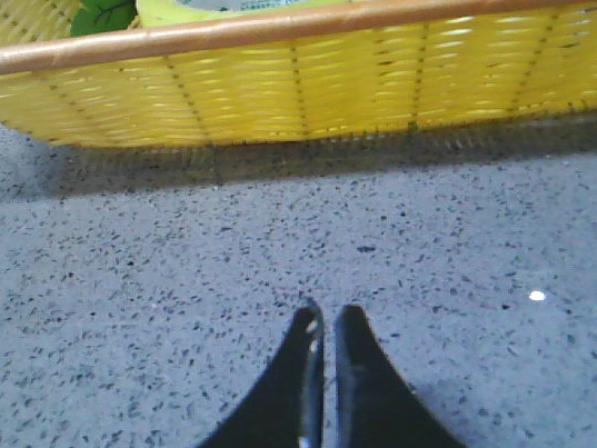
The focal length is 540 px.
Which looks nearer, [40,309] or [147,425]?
[147,425]

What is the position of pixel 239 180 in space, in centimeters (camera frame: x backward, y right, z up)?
(-23.2, -2.5, 1.8)

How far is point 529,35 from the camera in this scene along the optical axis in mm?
184

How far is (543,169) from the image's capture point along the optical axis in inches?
8.35

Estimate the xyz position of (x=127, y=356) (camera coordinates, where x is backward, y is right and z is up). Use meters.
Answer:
(-0.170, -0.052, -0.040)

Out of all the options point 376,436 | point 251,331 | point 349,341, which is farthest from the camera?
point 251,331

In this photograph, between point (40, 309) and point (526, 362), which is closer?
point (526, 362)

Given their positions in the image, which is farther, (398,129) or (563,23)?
(398,129)

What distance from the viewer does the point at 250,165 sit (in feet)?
0.786

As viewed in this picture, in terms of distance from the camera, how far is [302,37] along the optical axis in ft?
0.607

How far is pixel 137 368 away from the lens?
0.166 meters

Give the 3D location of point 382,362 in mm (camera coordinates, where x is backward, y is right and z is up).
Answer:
(-88, 14, -22)

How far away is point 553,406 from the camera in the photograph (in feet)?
0.462

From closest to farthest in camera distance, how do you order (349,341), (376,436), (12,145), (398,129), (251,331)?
(376,436)
(349,341)
(251,331)
(398,129)
(12,145)

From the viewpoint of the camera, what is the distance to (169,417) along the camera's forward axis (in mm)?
153

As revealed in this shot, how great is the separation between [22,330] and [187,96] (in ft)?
0.332

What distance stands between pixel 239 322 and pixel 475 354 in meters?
0.071

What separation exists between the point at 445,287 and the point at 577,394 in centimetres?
4.7

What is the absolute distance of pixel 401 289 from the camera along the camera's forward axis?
0.574ft

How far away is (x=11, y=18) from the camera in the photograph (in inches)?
11.22

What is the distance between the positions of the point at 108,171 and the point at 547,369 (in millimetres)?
195

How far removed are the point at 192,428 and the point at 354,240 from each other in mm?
82

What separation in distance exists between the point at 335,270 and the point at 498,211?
6.5 cm
